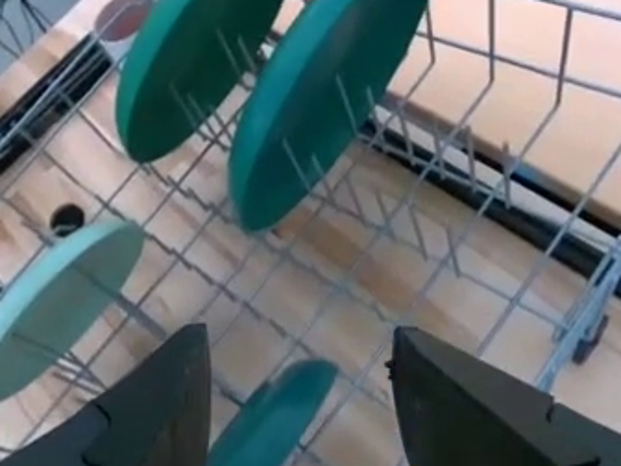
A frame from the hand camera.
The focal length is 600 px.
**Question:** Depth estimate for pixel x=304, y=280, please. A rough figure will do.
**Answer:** The depth is 594mm.

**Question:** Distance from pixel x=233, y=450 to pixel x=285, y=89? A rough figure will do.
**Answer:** Looks like 217mm.

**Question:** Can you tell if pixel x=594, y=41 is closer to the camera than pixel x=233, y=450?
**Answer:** No.

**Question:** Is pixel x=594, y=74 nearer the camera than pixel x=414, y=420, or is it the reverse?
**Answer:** Pixel x=414, y=420 is closer to the camera.

